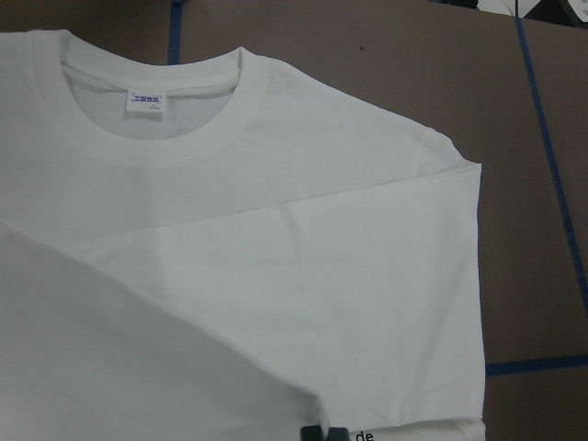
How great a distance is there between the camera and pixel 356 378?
0.331 meters

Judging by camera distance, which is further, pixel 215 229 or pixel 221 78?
pixel 221 78

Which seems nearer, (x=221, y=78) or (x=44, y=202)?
(x=44, y=202)

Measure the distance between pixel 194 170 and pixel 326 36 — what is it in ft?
0.667

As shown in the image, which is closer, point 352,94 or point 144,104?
point 144,104

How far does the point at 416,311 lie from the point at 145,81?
11.85 inches

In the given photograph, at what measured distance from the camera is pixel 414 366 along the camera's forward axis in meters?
0.338

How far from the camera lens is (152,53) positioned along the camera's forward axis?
0.375 meters

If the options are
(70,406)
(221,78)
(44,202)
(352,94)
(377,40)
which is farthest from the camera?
(377,40)

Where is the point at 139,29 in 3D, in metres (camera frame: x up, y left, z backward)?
(0.171, 0.138, -0.378)

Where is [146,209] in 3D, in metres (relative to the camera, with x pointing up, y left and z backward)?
(0.010, 0.115, -0.331)

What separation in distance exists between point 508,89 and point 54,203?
470 millimetres

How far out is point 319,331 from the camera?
337mm

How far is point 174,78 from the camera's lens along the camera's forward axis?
1.221ft

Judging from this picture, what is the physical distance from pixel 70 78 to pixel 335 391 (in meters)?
0.326

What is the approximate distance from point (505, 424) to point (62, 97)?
0.451 metres

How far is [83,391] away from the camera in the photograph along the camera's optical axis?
0.843 feet

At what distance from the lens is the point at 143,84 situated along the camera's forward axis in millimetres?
363

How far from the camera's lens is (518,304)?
396 millimetres

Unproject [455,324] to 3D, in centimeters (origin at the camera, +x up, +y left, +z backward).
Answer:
(-8.3, -13.2, -35.0)

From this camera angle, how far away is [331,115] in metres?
0.405

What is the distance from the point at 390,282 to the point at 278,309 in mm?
100

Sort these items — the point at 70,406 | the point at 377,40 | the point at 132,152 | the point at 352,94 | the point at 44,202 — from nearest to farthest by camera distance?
1. the point at 70,406
2. the point at 44,202
3. the point at 132,152
4. the point at 352,94
5. the point at 377,40
